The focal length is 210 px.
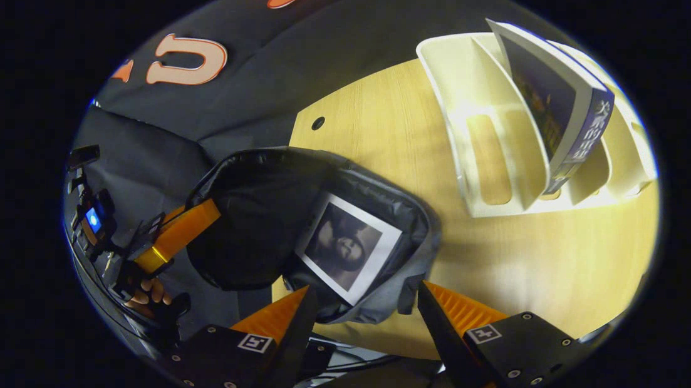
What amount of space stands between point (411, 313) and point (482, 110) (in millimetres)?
406

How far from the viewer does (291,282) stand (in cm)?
39.7

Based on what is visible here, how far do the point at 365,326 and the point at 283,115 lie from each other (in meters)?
0.825

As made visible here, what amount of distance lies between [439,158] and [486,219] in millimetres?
141

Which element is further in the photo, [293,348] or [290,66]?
[290,66]

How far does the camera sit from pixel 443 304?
0.302 feet

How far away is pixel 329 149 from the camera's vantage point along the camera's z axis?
520 mm

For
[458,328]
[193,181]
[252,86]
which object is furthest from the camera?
[193,181]

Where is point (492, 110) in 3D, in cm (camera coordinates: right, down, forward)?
(25.2, -17.5, 25.3)

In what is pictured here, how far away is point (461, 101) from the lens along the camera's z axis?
265 mm

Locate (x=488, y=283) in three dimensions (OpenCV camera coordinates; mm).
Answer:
(192, 133, 192)

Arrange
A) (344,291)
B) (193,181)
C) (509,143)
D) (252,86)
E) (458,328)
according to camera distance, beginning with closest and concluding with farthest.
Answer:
(458,328) → (509,143) → (344,291) → (252,86) → (193,181)

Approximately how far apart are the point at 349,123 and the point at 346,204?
0.908 ft

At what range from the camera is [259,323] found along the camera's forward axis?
8.1cm

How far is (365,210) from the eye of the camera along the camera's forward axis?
329mm

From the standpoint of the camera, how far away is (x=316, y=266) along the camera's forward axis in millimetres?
362

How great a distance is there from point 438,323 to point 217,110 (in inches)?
35.57

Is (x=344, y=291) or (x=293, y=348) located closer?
(x=293, y=348)

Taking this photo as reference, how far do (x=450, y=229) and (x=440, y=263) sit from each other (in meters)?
0.059

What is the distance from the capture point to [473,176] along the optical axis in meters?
0.256

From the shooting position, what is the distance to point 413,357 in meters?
0.212

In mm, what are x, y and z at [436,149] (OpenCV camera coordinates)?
(157, -92, 319)
